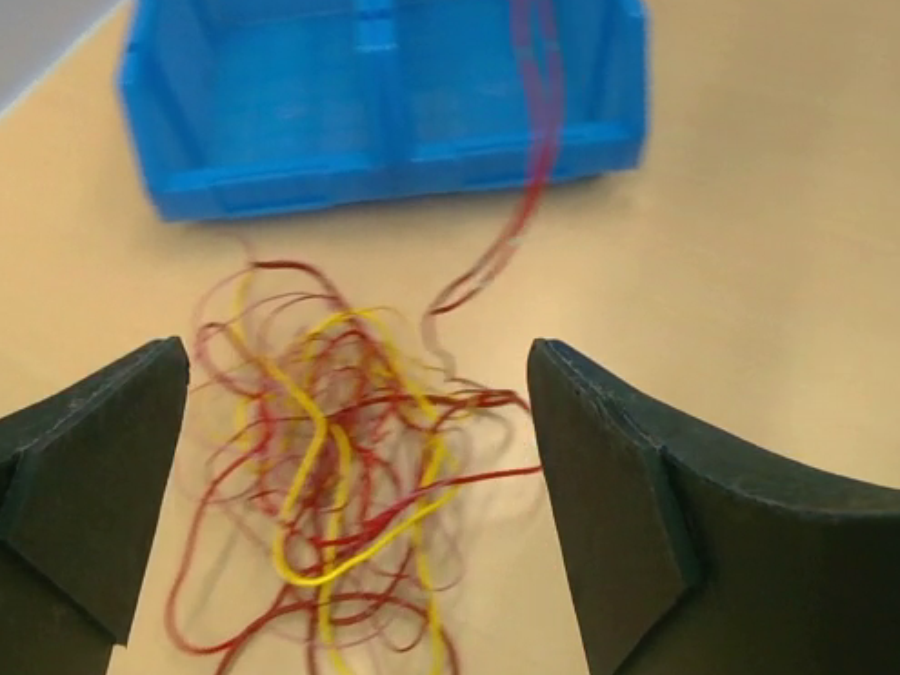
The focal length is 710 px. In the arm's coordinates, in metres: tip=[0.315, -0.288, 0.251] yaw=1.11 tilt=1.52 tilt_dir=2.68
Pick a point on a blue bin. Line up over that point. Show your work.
Blue bin: at (319, 62)
Spot straight below the gripper: (440, 598)
Error right in the image ≈ -0.072 m
Error up in the image ≈ 0.387 m
Image right, in the arm's axes = (cos(yaw), sin(yaw)) = (cos(1.11), sin(1.11)) = (0.445, 0.896)
Image up, in the arm's axes = (-sin(yaw), cos(yaw)) = (-0.896, 0.445)
Move = error right × image right + error up × image up = -0.072 × (0.445, 0.896) + 0.387 × (-0.896, 0.445) = (-0.379, 0.108) m
New position = tip + move = (0.315, -0.288) + (-0.379, 0.108) = (-0.064, -0.180) m
Distance to move = √((-0.379)² + 0.108²) = 0.394 m
Lined up already (within 0.02 m)? 0.394 ≥ 0.02, so no
